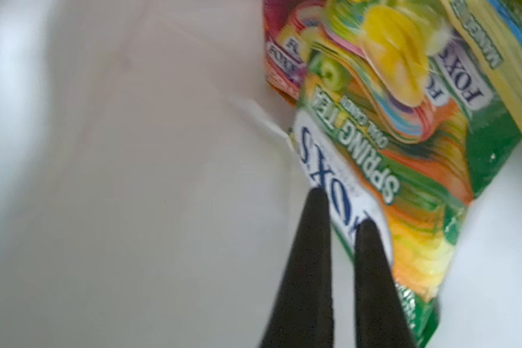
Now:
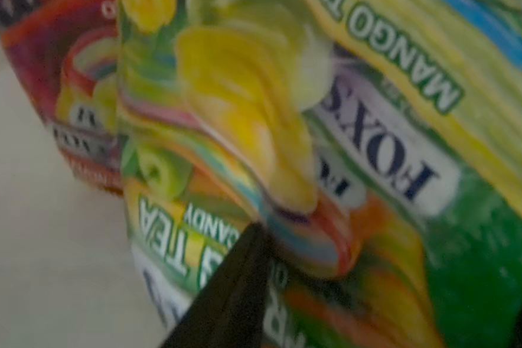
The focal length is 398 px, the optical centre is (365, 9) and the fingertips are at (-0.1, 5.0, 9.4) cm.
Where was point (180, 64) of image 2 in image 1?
[365, 21]
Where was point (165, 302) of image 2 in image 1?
[314, 144]
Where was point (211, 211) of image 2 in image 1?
[354, 102]
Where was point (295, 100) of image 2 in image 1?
[426, 50]
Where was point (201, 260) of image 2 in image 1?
[343, 125]
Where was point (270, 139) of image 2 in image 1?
[403, 68]
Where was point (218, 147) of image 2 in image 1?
[370, 70]
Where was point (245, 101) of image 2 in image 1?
[394, 49]
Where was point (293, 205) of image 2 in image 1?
[407, 102]
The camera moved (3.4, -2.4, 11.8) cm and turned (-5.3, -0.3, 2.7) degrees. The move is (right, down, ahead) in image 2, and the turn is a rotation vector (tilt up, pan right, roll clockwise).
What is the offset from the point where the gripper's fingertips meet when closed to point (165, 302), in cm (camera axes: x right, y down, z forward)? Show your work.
In image 1: (314, 144)
Lens distortion: small
Without the rotation = (314, 144) rotated by (5.3, 0.3, -2.7) degrees = (323, 106)
Shift in y = 106 - 302 = -196 px
Pixels from centre = 106 - 9 = 97 px
Depth = (focal length * move down - pixels from centre * move ahead) / shift = (398 * (-2.4) - 97 * 11.8) / (-196) = (-955.2 - 1144.6) / (-196) = -2099.8 / (-196) = 10.7 cm
Right of the camera ~ -5.4 cm
Down from the camera ~ 7.4 cm
Offset = (right, down, depth) - fingertips = (-5.4, 7.4, 10.7) - (-0.1, 5.0, 9.4) = (-5.3, 2.4, 1.3) cm
Between the fingers? no
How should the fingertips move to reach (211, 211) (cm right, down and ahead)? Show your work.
In image 1: (354, 102)
Lens distortion: small
Without the rotation = (354, 102) rotated by (5.3, 0.3, -2.7) degrees = (360, 64)
Shift in x = 360 - 211 = 149 px
Pixels from centre = 360 - 365 = -5 px
Depth = (focal length * move right - pixels from centre * move ahead) / shift = (398 * 3.4 - (-5) * 11.8) / 149 = (1353.2 - (-59)) / 149 = 1412.2 / 149 = 9.5 cm
Right of the camera ~ -3.7 cm
Down from the camera ~ 4.5 cm
Offset = (right, down, depth) - fingertips = (-3.7, 4.5, 9.5) - (-0.1, 5.0, 9.4) = (-3.6, -0.5, 0.1) cm
Between the fingers? maybe
